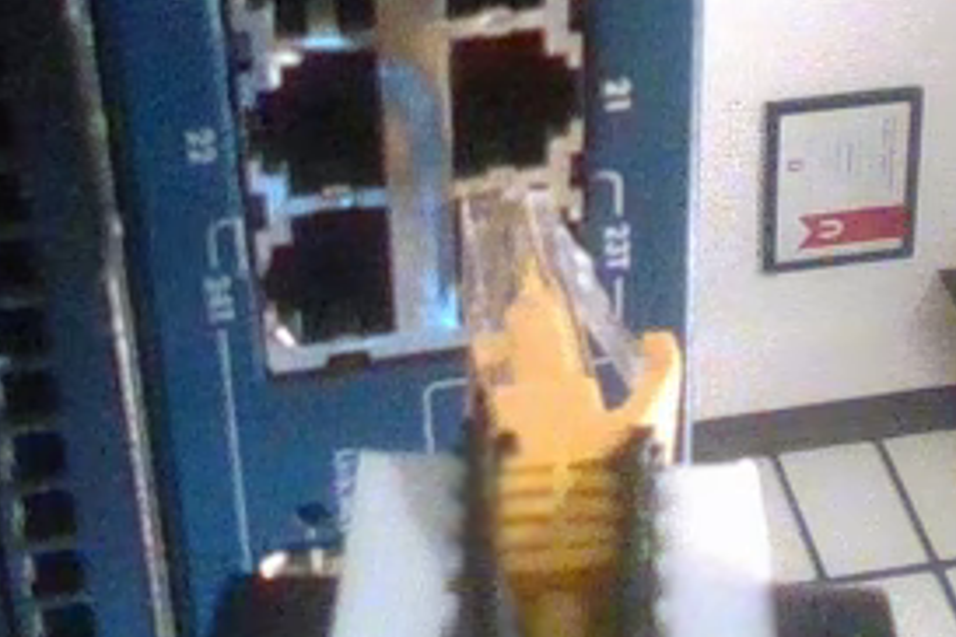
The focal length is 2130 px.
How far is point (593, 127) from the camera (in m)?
0.162
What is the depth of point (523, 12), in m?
0.156
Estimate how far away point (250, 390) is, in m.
0.167
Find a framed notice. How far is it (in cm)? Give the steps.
Pixel: (838, 152)
Edges: (765, 180), (915, 180)
Apparent size = 915 - 765 = 150 px
Physical size ≈ 25.8 cm
Distance = focal length · physical size / apparent size = 2130 · 25.8 / 150 = 366.4 cm
